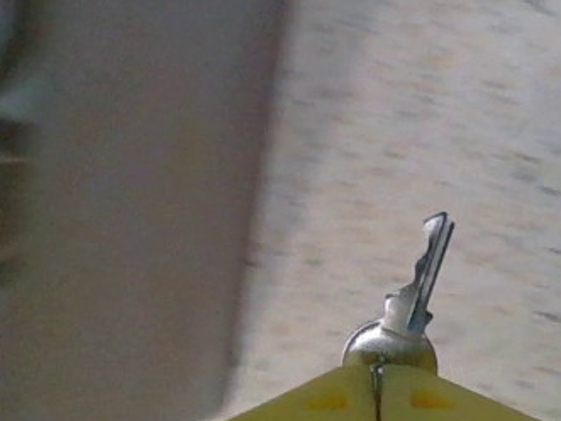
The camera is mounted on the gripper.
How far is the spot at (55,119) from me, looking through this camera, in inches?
Maybe 5.2 in.
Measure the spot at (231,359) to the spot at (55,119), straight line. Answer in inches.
3.7 in
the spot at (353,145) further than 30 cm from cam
no
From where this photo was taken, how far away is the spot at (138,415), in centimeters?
Around 17.7 cm.
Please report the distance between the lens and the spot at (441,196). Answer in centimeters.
It's about 15.2 cm away.
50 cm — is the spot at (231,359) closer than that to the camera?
yes
